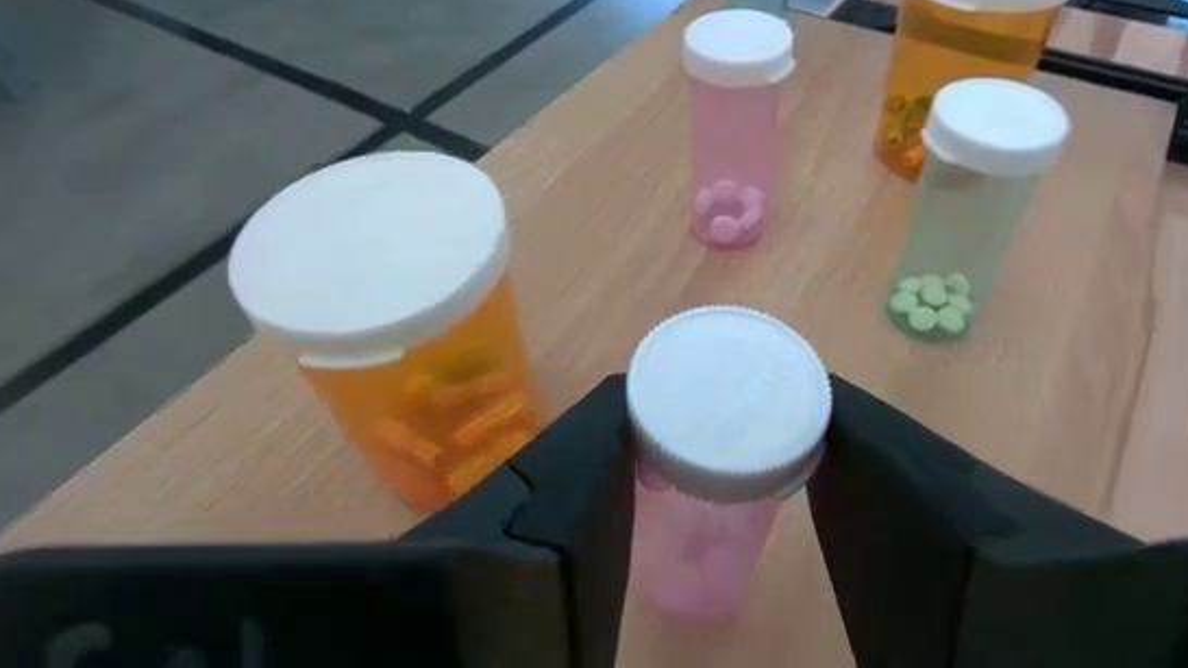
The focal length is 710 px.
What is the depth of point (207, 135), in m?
2.007
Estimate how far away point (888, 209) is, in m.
0.216
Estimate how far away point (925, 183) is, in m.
0.155
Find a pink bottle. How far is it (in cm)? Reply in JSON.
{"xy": [727, 394], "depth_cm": 9.1}
